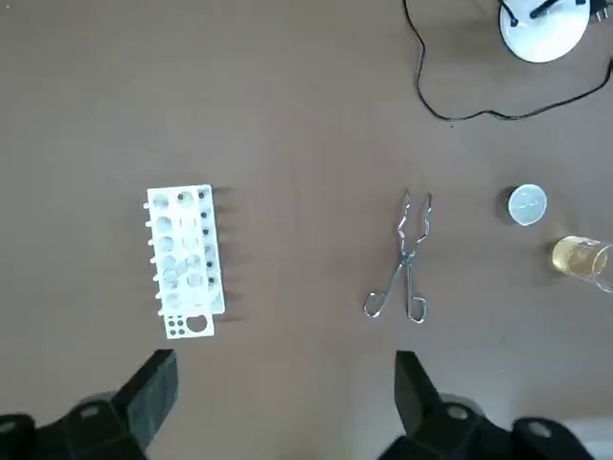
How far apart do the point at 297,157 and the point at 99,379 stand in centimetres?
52.4

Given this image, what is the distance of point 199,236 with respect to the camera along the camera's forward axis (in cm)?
53.6

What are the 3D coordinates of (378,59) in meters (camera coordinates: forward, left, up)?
(0.589, -0.112, 0.279)

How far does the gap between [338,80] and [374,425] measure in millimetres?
618

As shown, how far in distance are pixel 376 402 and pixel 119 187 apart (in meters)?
0.589

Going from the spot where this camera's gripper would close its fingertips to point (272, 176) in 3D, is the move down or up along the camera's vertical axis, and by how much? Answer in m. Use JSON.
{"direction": "up", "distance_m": 0.147}

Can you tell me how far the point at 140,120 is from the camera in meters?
0.588

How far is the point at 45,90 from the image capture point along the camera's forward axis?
574mm

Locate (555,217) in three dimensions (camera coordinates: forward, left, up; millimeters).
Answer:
(643, -431, 32)

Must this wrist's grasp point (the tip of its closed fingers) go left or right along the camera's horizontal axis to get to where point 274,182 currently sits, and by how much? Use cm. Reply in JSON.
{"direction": "left", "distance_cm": 4.7}

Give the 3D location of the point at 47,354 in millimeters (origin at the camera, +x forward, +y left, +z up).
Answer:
(644, 456, -208)

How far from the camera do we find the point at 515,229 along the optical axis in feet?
2.112

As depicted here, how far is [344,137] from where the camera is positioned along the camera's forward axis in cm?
60.6

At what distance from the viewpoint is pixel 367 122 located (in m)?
0.604

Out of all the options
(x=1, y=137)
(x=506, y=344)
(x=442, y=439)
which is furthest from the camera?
(x=506, y=344)

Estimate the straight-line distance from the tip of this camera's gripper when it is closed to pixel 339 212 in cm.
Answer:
48.2

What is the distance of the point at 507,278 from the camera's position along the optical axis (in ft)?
2.159

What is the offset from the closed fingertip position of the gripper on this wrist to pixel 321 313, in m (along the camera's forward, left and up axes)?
(0.498, -0.031, -0.087)

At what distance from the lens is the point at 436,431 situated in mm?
88

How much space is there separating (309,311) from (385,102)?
1.227ft

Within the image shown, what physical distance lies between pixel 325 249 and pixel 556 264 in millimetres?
411

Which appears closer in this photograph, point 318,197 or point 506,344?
point 318,197

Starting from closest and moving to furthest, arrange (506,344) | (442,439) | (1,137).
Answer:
1. (442,439)
2. (1,137)
3. (506,344)

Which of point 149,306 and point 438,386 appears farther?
point 438,386

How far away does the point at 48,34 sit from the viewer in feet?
1.843

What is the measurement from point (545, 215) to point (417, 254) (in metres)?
0.235

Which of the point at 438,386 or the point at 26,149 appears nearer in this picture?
the point at 26,149
